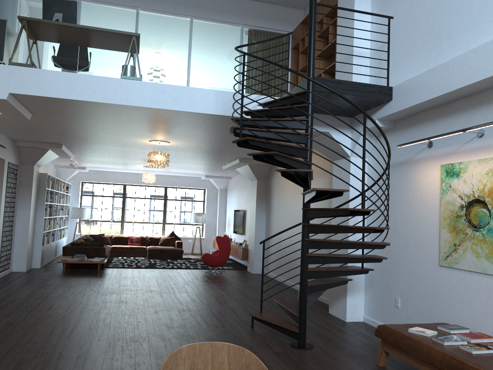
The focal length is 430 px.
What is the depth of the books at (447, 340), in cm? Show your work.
Edge pixels: (434, 340), (465, 340)
True size ≈ 29.7 cm
Apparent size = 465 - 434 = 31 px
Distance = focal length · true size / apparent size = 430 · 29.7 / 31 = 412.0 cm
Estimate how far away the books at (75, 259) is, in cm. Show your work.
Edge pixels: (67, 259), (84, 259)
True size ≈ 41.1 cm
Apparent size = 84 - 67 = 17 px
Distance = focal length · true size / apparent size = 430 · 41.1 / 17 = 1039.6 cm
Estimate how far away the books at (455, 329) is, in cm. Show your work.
Edge pixels: (437, 328), (469, 328)
True size ≈ 32.8 cm
Apparent size = 469 - 437 = 32 px
Distance = focal length · true size / apparent size = 430 · 32.8 / 32 = 440.7 cm
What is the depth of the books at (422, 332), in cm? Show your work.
Edge pixels: (408, 328), (436, 334)
True size ≈ 28.6 cm
Apparent size = √((436 - 408)² + (334 - 328)²) = 29 px
Distance = focal length · true size / apparent size = 430 · 28.6 / 29 = 424.1 cm
